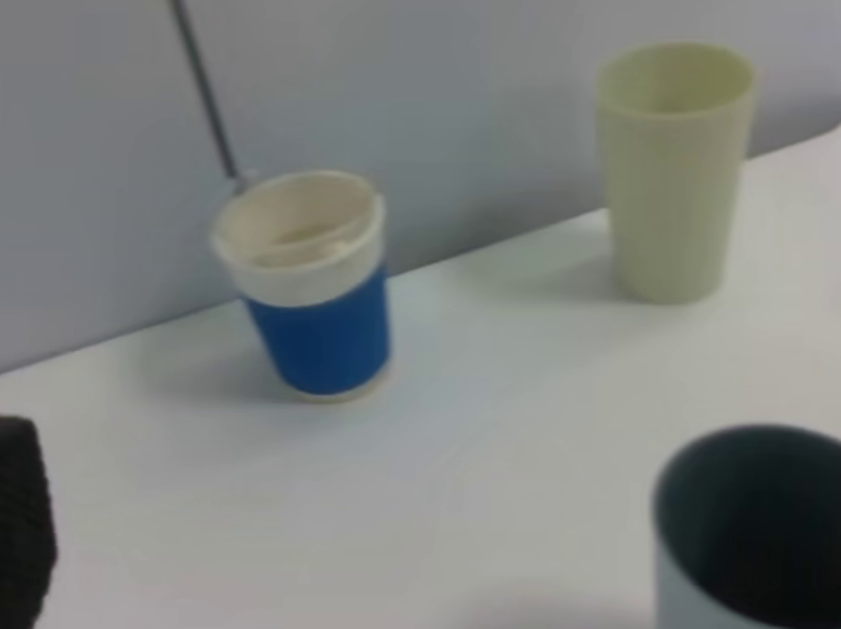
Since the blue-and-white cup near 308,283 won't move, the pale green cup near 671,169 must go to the left in the image to meet it.
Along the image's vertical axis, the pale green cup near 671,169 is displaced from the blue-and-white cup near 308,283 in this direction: up.
